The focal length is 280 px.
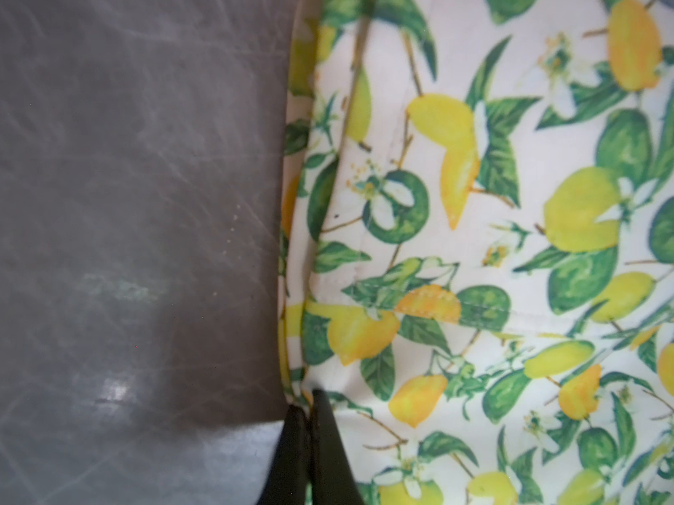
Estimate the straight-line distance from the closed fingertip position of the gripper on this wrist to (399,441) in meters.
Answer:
0.035

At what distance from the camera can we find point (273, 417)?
0.095 metres

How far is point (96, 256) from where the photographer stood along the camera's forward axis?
6.8 cm

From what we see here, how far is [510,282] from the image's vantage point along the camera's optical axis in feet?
0.318

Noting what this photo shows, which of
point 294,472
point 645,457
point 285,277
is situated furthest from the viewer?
point 645,457

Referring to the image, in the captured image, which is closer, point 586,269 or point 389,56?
point 389,56

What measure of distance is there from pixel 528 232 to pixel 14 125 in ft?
0.455

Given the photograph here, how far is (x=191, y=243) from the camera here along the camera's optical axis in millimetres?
76

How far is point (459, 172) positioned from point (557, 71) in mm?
35

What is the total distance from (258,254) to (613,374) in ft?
0.484

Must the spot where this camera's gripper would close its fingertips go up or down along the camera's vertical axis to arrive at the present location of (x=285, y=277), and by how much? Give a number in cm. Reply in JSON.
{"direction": "up", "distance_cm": 4.2}

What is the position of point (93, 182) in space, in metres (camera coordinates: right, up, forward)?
(-0.061, 0.016, 0.065)

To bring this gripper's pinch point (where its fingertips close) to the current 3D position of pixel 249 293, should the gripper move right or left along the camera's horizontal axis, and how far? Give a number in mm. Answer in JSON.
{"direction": "left", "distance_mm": 17}

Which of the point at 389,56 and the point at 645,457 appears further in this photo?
the point at 645,457

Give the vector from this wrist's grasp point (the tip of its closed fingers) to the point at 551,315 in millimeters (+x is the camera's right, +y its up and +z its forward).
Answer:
(82, 29, 10)

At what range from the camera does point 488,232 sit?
9.0 cm

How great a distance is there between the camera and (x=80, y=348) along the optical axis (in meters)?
0.070

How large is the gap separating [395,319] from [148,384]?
7.6cm

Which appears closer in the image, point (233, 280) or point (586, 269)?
point (233, 280)

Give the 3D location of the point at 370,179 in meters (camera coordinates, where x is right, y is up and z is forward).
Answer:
(0.008, 0.018, 0.076)

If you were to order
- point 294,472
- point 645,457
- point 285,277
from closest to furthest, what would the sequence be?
point 294,472 < point 285,277 < point 645,457

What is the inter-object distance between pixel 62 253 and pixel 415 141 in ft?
0.310

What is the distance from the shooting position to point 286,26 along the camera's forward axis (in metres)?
0.073

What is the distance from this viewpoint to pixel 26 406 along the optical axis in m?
0.068

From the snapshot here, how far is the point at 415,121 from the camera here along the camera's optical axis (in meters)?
0.074

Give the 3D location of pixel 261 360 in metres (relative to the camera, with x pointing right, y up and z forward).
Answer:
(-0.025, -0.033, 0.090)

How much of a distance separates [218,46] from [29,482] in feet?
0.404
